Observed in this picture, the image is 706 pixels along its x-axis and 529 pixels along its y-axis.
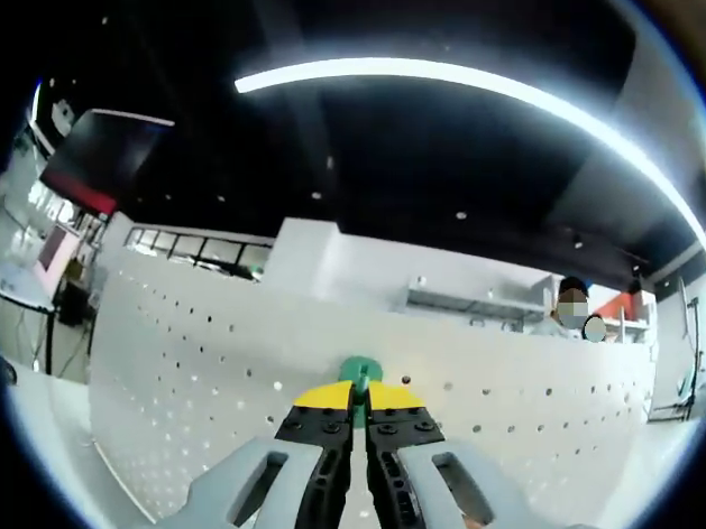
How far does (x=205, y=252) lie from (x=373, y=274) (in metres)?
3.434

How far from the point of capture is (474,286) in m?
2.506

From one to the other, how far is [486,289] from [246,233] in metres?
3.797

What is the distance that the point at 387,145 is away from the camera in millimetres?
1730

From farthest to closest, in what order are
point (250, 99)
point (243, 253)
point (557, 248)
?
point (243, 253)
point (557, 248)
point (250, 99)

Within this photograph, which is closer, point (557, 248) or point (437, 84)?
point (437, 84)

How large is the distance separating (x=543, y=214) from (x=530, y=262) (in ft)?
2.820

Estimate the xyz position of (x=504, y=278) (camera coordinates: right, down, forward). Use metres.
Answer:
(1.828, 0.158, 2.455)

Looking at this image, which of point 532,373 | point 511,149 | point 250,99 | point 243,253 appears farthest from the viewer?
point 243,253

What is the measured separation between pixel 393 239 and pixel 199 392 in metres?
2.903

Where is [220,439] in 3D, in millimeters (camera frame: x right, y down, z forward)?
(-101, 130, 121)

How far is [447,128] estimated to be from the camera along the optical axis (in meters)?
1.422

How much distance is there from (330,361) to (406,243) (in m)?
2.894

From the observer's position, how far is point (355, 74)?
112.8cm

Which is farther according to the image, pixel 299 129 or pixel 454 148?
pixel 299 129

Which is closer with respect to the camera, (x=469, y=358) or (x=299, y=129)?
(x=469, y=358)

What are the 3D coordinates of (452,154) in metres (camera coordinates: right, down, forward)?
(0.778, -0.877, 1.609)

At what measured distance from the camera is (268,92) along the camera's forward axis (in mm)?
1429

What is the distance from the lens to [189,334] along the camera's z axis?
0.527 feet

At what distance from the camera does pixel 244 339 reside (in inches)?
5.97

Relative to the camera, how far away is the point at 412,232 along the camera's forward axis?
271.2 cm

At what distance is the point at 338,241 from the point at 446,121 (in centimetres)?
203.9

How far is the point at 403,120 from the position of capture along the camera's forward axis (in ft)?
4.838
